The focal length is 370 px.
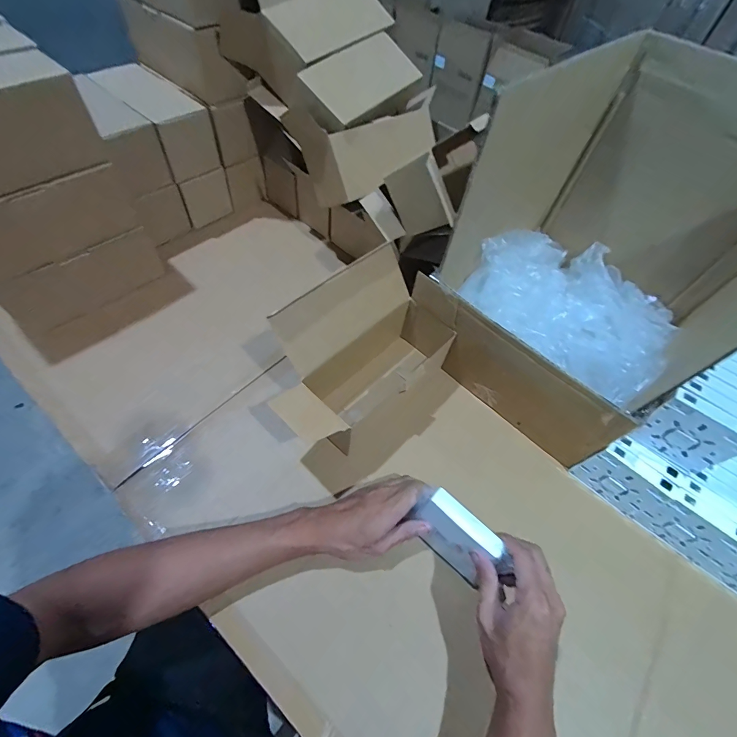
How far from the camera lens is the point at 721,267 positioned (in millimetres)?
517

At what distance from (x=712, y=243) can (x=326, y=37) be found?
63.6cm

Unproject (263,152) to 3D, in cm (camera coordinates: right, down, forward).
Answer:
(-20.7, -42.4, 72.6)

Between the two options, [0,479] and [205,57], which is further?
[0,479]

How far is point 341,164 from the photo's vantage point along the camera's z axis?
1.907 feet

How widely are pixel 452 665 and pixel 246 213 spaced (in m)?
0.830

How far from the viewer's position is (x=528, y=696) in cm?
31.3

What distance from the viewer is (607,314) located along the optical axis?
0.542 meters

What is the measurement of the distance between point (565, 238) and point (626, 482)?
401 mm

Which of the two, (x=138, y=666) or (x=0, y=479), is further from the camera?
(x=0, y=479)

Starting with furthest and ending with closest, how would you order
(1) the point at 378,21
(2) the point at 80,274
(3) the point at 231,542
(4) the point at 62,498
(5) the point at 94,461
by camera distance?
(4) the point at 62,498 → (1) the point at 378,21 → (2) the point at 80,274 → (5) the point at 94,461 → (3) the point at 231,542

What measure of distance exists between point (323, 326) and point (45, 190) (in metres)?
0.381

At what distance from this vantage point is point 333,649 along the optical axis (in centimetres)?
39.2

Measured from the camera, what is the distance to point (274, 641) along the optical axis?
39.1cm

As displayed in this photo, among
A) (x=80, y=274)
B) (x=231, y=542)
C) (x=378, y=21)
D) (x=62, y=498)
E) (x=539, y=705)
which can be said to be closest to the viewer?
(x=539, y=705)

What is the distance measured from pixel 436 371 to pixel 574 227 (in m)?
0.335

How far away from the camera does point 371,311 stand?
50.0 cm

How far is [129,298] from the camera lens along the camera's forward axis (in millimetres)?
608

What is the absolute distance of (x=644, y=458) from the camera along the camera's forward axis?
45.5 centimetres

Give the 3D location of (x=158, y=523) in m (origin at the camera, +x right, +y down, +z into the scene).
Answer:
(-0.254, 0.187, 0.445)

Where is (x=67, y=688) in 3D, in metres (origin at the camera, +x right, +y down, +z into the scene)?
(-0.439, 0.468, 0.538)

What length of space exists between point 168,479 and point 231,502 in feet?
0.274

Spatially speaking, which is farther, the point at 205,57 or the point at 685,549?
the point at 205,57
